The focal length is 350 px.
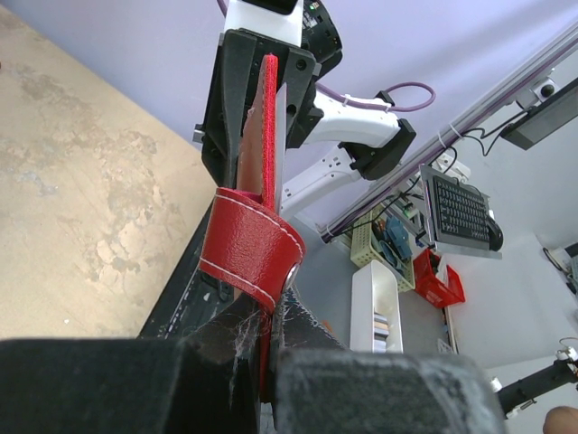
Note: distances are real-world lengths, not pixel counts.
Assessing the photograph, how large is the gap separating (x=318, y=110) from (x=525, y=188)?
2.67 meters

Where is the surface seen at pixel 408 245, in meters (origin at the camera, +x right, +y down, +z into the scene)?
(0.383, 0.084, 1.167)

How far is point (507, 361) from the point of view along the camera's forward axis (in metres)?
2.52

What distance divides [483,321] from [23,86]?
319.7 cm

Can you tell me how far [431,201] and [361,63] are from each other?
32.9cm

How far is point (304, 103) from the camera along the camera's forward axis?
400 millimetres

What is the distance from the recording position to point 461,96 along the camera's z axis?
2.524ft

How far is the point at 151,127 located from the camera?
2.733 ft

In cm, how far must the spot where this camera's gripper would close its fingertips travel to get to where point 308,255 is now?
79.6

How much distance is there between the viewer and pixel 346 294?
0.95 meters

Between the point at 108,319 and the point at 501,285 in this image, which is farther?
the point at 501,285

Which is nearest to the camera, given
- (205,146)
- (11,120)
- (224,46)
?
(224,46)

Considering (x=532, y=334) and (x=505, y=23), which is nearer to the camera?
(x=505, y=23)

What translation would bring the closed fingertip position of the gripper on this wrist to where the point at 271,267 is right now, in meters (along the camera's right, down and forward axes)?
(0.003, -0.013, -0.059)

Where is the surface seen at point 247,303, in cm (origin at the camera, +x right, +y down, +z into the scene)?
(-1.4, 2.4, 10.3)

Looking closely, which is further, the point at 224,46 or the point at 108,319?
the point at 108,319

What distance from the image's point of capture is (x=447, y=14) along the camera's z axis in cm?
67.6

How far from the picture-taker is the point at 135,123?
806mm

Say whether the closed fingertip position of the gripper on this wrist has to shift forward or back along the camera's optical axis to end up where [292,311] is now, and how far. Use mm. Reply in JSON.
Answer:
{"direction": "back", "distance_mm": 50}

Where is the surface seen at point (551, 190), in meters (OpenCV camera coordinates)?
(1.860, -0.215, 2.503)

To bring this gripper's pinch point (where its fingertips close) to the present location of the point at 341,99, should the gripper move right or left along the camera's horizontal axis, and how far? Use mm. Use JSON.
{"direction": "right", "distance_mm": 74}

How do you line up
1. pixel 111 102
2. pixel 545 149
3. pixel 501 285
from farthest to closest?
1. pixel 501 285
2. pixel 545 149
3. pixel 111 102

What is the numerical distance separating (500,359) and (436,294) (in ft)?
2.26

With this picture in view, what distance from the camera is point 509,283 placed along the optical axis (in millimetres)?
2835

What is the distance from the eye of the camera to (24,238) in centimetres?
51.7

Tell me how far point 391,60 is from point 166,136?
1.790 ft

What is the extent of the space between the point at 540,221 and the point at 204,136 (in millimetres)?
3121
